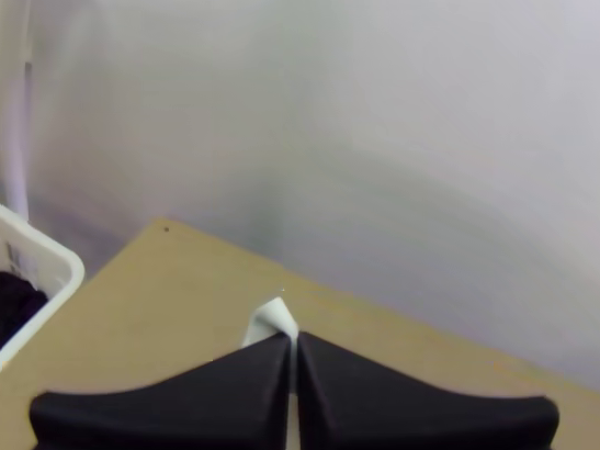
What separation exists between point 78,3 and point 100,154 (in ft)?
0.85

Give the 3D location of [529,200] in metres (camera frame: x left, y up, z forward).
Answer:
(-0.314, 0.037, 0.451)

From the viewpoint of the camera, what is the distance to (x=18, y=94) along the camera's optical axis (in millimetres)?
535

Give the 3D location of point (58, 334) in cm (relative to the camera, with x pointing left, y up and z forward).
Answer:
(24.2, -10.7, 31.2)

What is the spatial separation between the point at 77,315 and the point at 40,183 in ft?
1.46

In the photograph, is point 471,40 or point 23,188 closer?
point 471,40

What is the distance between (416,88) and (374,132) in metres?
0.08

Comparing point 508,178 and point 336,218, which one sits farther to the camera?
point 336,218

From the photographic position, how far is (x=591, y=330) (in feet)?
1.66

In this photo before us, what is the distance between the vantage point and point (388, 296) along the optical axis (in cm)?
58.0

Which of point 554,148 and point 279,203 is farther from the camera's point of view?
point 279,203

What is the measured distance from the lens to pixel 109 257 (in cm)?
67.8

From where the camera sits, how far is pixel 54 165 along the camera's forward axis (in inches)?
23.51

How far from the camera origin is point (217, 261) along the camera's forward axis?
1.558 feet

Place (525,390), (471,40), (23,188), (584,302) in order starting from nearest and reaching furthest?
(471,40)
(525,390)
(584,302)
(23,188)

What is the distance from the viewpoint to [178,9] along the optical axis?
1.402 ft

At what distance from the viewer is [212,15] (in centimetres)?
42.6

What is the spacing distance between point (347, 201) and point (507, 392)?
347mm

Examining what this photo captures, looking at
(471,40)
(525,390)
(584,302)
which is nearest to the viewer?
(471,40)

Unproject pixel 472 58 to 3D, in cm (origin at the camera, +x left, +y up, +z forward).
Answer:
(-20.5, 20.0, 38.7)

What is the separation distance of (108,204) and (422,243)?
530mm

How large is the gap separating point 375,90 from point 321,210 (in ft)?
0.61

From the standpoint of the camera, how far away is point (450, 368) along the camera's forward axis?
428mm
